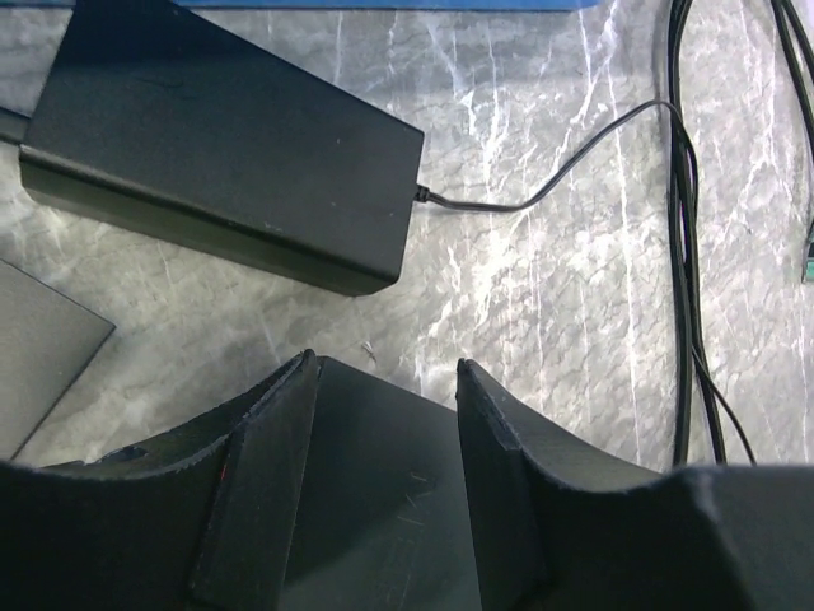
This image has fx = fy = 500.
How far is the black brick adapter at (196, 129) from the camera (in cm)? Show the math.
Actual size ~ 10.3 cm
Opposite edges: (44, 84), (413, 195)
Size in pixels = sqrt((413 - 44)**2 + (195 - 84)**2) = 385 px
Distance from the camera = focal length * actual size / size in pixels = 500 * 10.3 / 385 = 13.4 cm
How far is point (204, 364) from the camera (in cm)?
16.2
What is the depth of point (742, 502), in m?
0.032
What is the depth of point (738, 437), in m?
0.335
